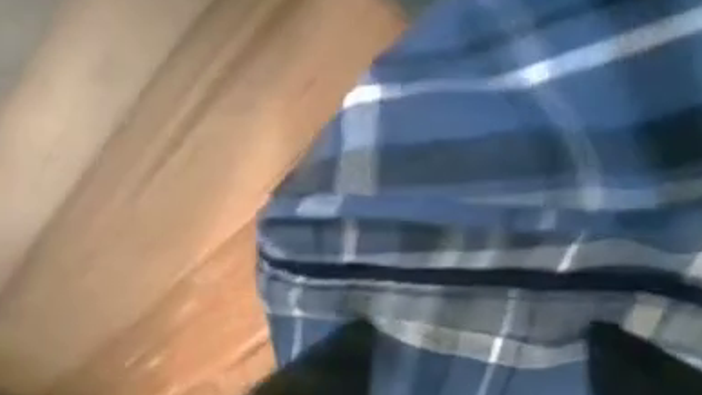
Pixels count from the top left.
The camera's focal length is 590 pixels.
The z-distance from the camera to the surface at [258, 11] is 0.109 m.
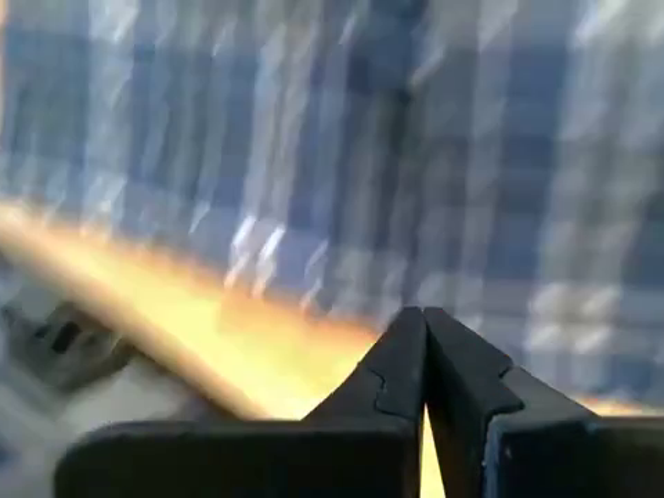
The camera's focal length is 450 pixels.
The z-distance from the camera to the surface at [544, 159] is 0.163 m.
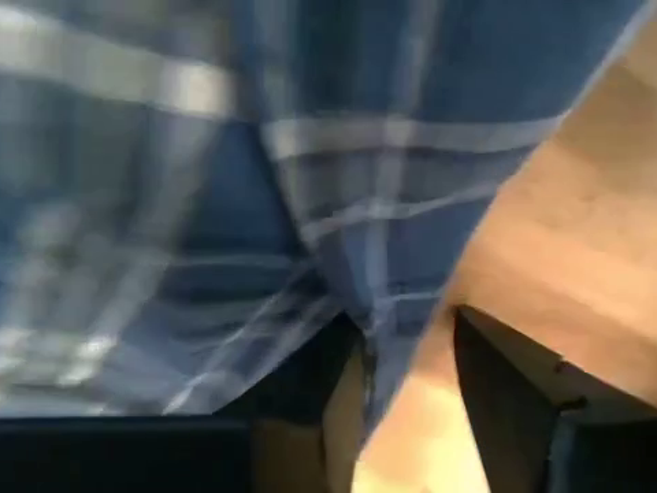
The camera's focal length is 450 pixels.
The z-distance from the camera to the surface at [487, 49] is 0.073 m.
